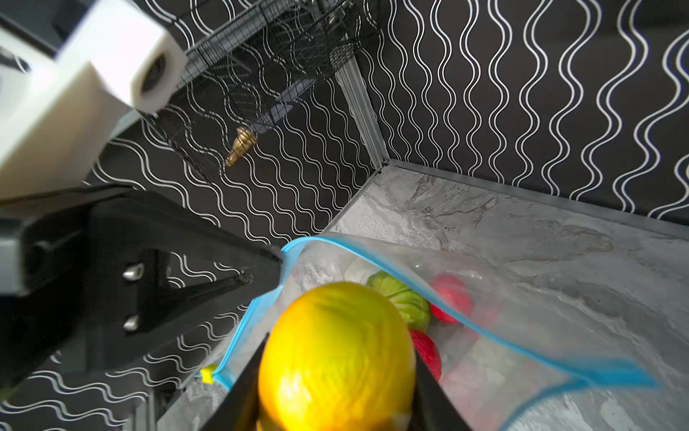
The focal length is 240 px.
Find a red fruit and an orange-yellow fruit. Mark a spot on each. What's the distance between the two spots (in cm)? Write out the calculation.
Red fruit: pixel (436, 370), depth ≈ 7.2 cm
Orange-yellow fruit: pixel (338, 362), depth ≈ 6.3 cm
Gap across the image ≈ 3.1 cm
Depth gap = 7.2 - 6.3 = 0.9 cm
Total distance = √(gap across the image² + depth gap²) = √(3.1² + 0.9²) = 3.2 cm
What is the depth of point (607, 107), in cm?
29.7
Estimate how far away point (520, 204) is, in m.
0.403
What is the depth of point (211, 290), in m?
0.124
